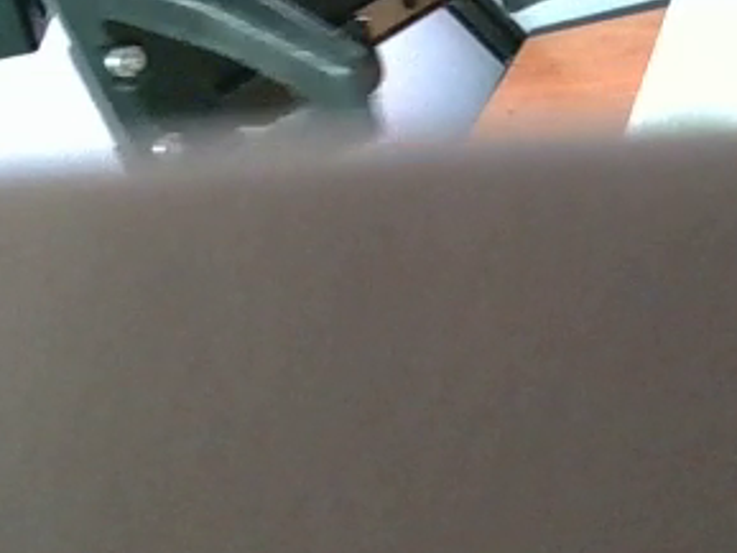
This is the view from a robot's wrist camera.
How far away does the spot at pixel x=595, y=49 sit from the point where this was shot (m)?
About 0.809m
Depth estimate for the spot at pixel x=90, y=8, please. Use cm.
About 20.0cm
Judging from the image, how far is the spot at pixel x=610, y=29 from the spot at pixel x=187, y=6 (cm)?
About 68.5cm
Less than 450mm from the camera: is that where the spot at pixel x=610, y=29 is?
No
